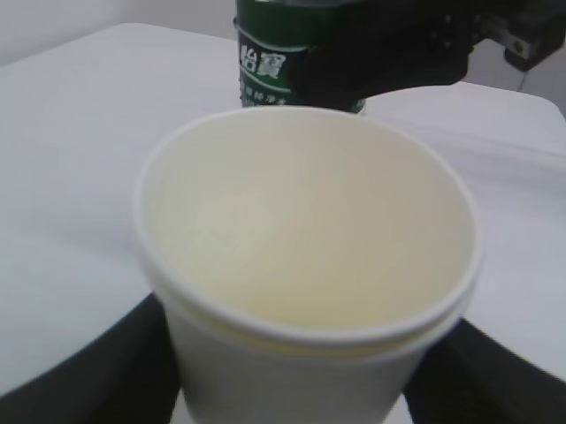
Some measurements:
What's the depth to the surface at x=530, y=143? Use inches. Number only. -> 17.5
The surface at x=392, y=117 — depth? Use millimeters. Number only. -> 474
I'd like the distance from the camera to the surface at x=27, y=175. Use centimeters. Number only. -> 30.5
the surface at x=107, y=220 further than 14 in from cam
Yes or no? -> No.
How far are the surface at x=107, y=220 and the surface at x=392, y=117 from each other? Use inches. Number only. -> 12.6
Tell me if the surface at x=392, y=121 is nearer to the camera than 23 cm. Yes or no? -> No.
